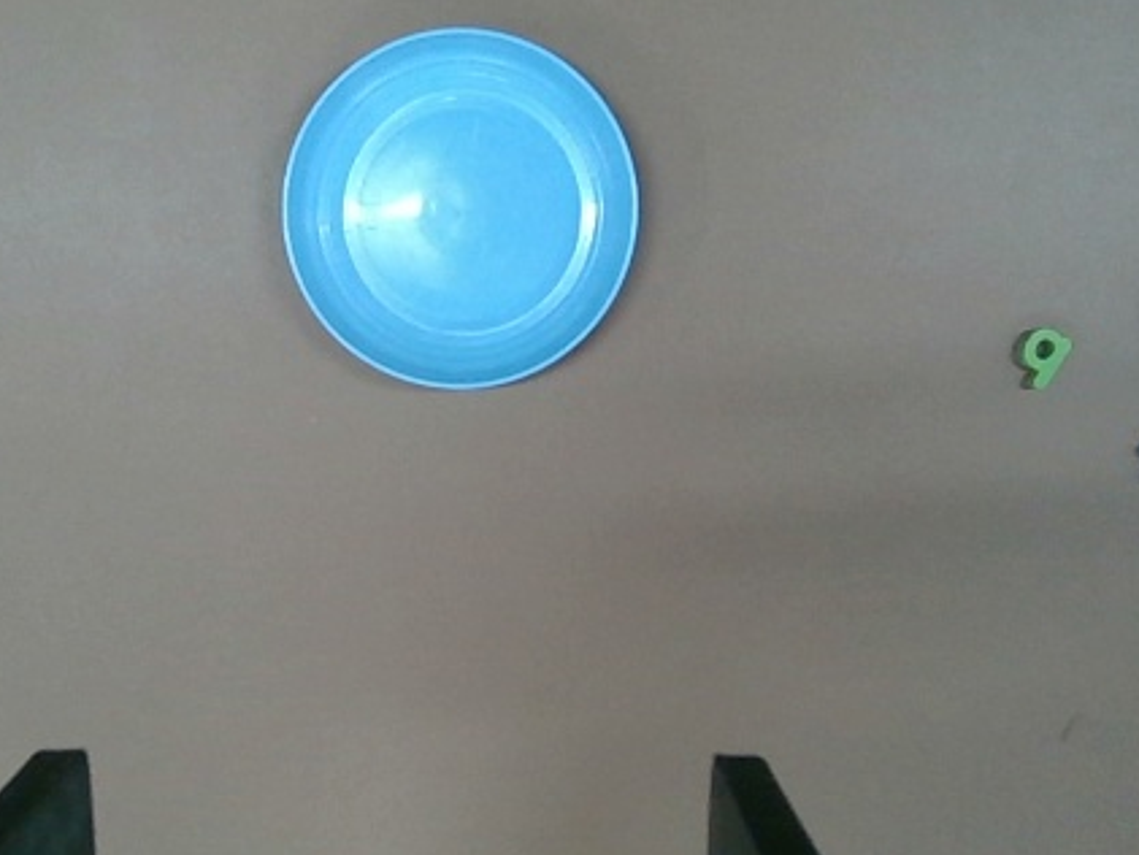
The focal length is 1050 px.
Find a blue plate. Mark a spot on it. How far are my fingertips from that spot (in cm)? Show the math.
Where the fingertips would meet: at (400, 814), depth ≈ 16.4 cm
Blue plate: at (458, 206), depth ≈ 60.4 cm
Forward = object depth - fingertip depth = 60.4 - 16.4 = 44.0 cm
Right of the fingertips ≈ 0.6 cm
Down from the fingertips ≈ -18.3 cm
Total distance = √(forward² + right² + down²) = √(44.0² + 0.6² + (-18.3)²) = 47.7 cm
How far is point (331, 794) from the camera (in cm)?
66.1
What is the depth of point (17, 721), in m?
0.664
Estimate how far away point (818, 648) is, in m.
0.635
